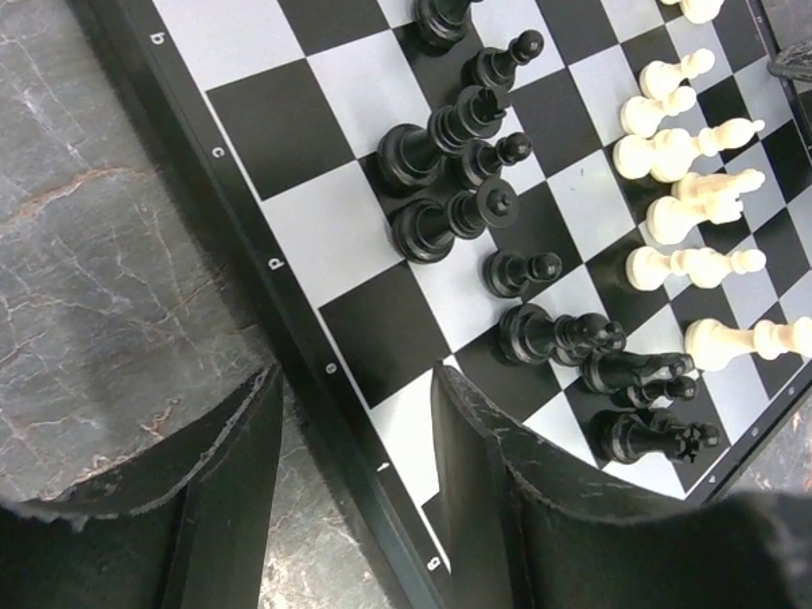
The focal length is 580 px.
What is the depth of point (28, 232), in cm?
14.4
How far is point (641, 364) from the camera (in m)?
0.19
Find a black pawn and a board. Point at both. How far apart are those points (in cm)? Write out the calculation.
Black pawn: at (511, 271), depth ≈ 18.0 cm
Board: at (276, 66), depth ≈ 16.1 cm
Offset across the image ≈ 8.9 cm
Depth offset = 18.0 - 16.1 = 1.9 cm
Straight-line distance = √(offset across the image² + depth offset²) = √(8.9² + 1.9²) = 9.1 cm
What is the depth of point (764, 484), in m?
0.26
